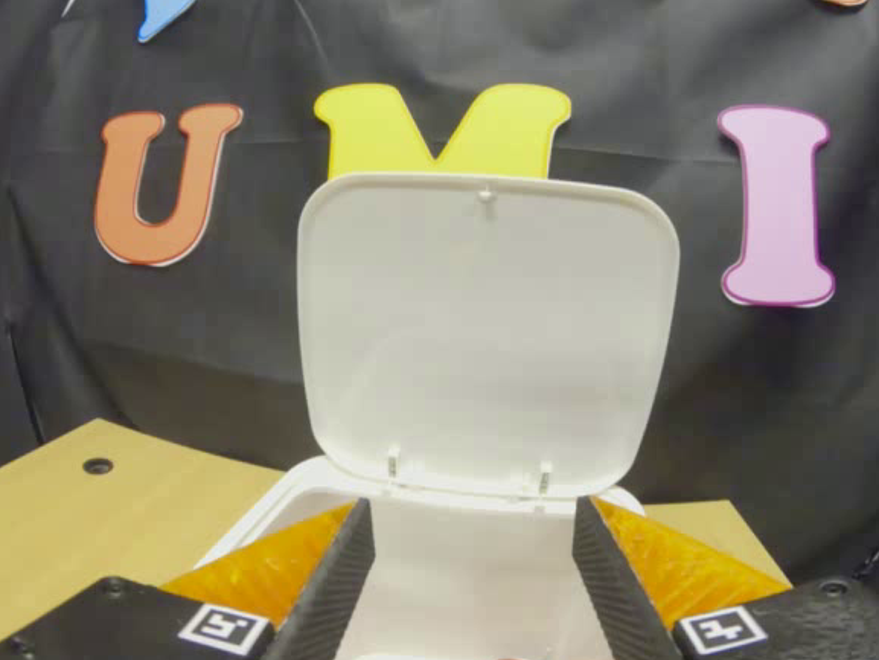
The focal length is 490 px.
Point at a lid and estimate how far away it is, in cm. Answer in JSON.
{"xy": [483, 282], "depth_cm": 23.6}
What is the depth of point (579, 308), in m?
0.235
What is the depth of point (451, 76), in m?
0.603
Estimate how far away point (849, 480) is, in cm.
57.5
